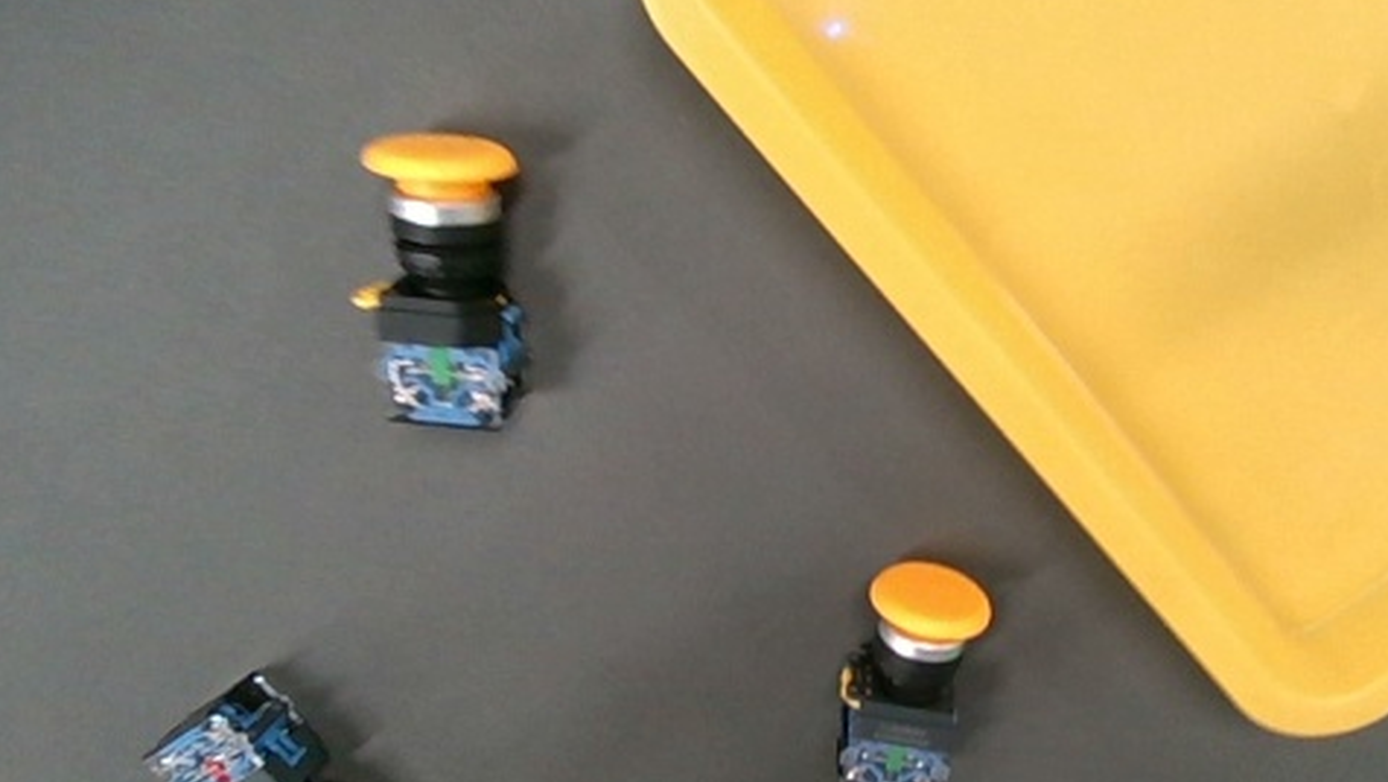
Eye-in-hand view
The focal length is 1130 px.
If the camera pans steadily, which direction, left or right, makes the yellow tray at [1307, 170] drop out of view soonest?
left
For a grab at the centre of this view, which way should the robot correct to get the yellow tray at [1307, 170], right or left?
right
